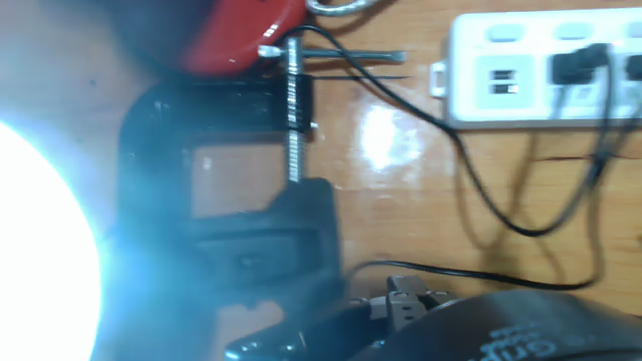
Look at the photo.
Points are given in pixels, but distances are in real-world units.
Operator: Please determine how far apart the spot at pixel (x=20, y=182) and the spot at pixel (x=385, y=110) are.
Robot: Close to 0.231 m.
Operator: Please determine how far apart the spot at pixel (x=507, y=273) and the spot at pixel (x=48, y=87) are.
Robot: Close to 0.362 m.
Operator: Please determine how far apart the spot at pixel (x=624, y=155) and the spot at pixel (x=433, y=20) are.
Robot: Close to 0.159 m.
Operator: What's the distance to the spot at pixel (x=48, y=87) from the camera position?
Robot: 0.345 m from the camera.
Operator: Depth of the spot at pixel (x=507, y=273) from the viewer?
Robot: Its depth is about 0.312 m.
